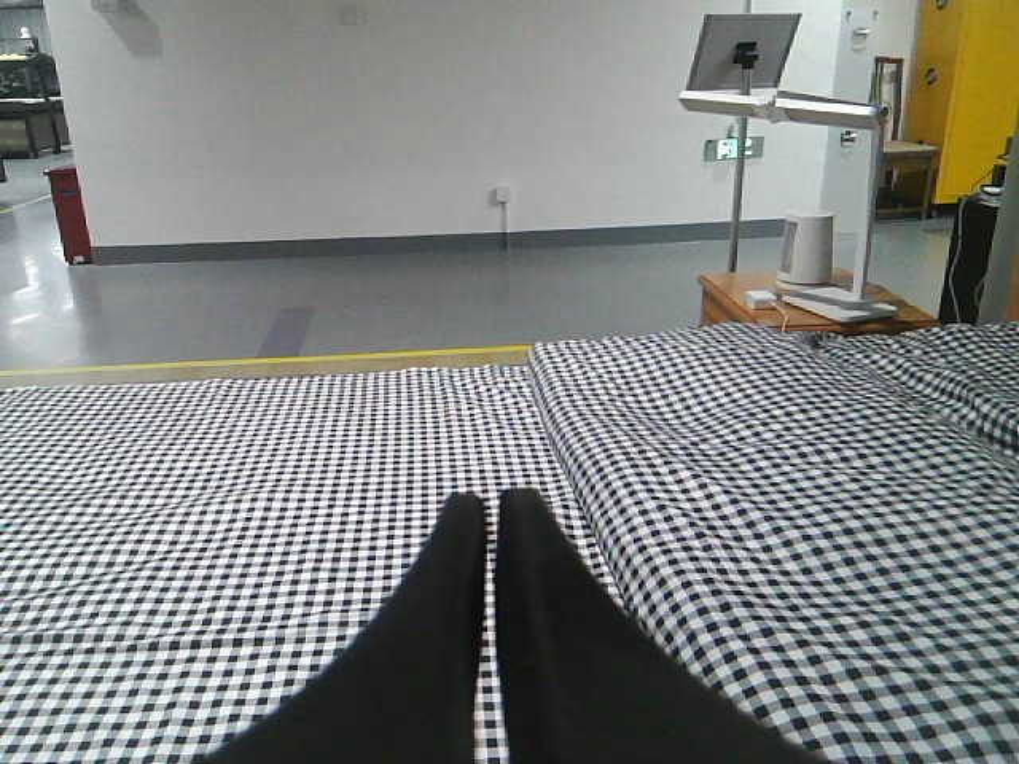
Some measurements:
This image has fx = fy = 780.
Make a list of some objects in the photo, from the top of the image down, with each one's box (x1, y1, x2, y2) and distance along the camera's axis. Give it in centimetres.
- white cylindrical container: [779, 210, 834, 286]; 189.9 cm
- wooden side table: [697, 271, 939, 334]; 193.8 cm

